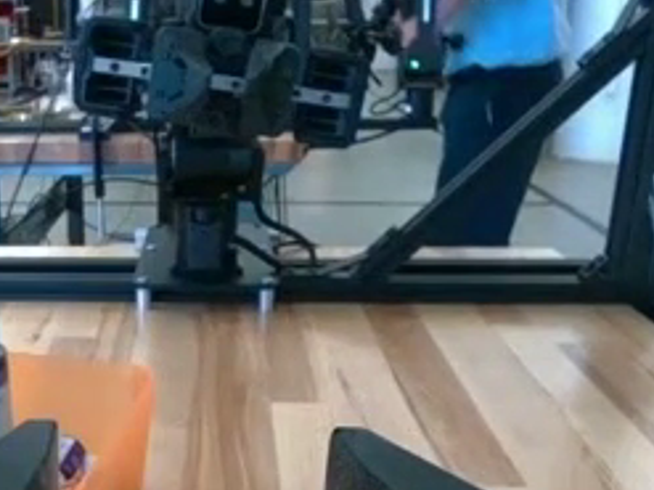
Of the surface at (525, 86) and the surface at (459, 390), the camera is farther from the surface at (525, 86).
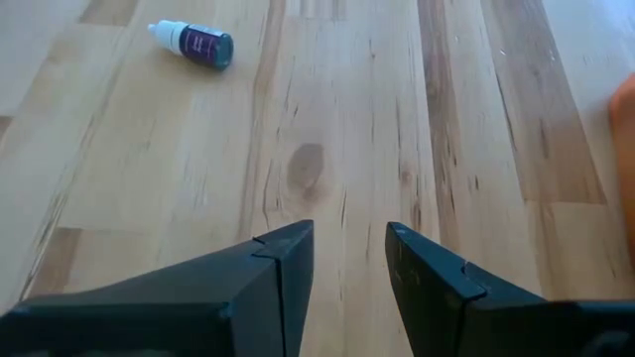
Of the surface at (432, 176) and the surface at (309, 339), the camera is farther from the surface at (432, 176).
